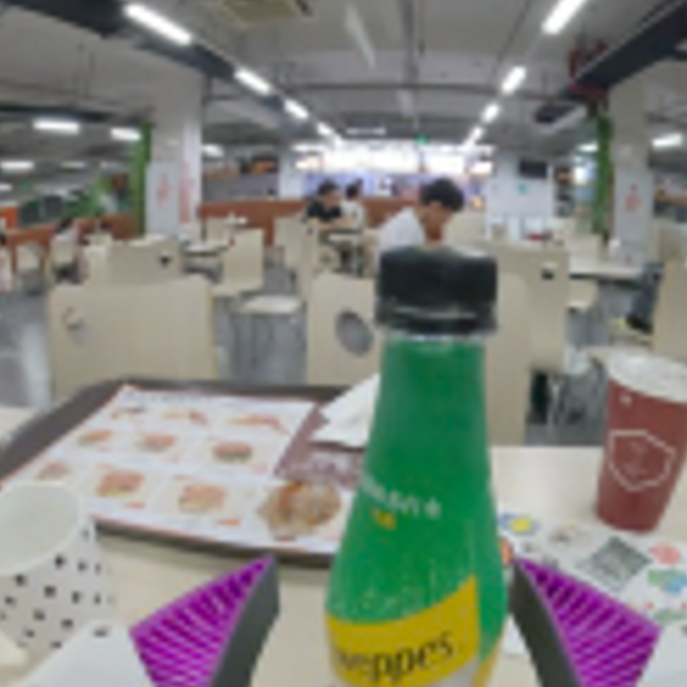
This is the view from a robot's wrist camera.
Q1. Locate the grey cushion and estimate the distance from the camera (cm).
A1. I don't see the grey cushion anywhere in the frame.

